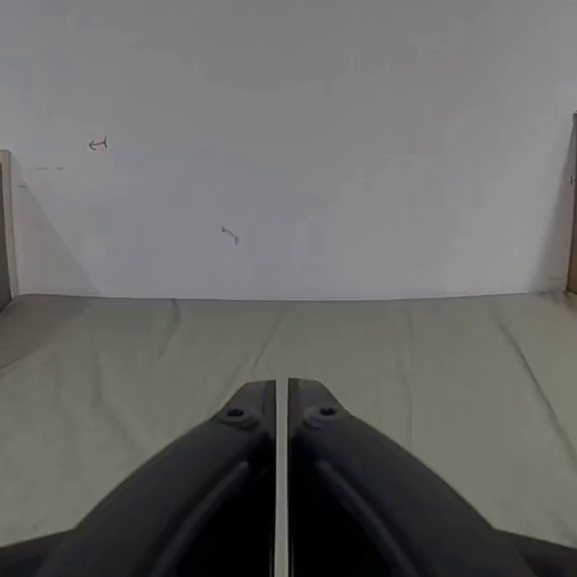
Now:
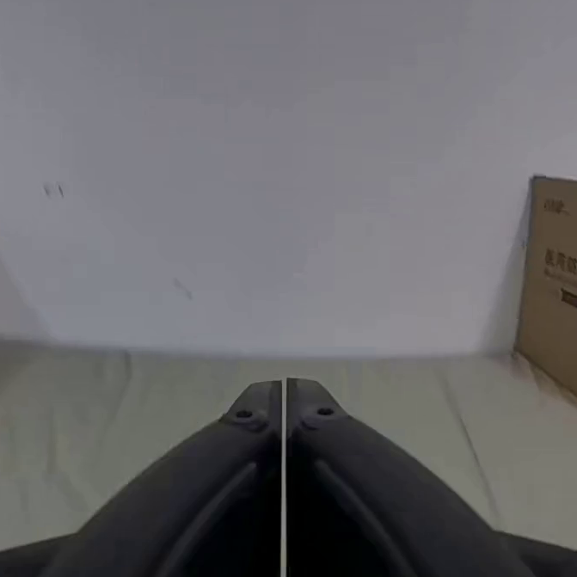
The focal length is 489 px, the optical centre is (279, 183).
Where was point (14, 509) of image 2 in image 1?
[56, 441]
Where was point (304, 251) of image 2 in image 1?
[350, 191]
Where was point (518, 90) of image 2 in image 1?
[555, 24]
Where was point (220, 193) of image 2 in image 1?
[263, 136]
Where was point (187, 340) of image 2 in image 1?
[236, 286]
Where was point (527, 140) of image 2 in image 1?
[567, 74]
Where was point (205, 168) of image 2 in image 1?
[247, 112]
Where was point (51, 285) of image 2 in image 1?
[97, 239]
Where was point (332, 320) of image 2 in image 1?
[381, 261]
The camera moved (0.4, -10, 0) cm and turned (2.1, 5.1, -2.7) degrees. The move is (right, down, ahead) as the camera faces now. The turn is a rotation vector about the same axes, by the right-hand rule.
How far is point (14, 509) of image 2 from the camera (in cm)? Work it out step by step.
In image 1: (56, 441)
Lens distortion: too large to triangulate
Depth by eye ≈ 51.2 cm
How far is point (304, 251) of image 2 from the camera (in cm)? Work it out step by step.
In image 1: (350, 191)
Lens distortion: small
Corrected for the turn = (350, 191) rotated by (-2.1, -5.1, 2.7) degrees = (305, 211)
Parallax in y = 211 - 251 = -40 px
Pixels from centre = 211 - 183 = 28 px
Depth = (focal length × move down - pixels from centre × move ahead) / parallax = (489 × (-10) - 28 × 0) / (-40) = (-4890 - 0) / (-40) = -4890 / (-40) = 122.2 cm
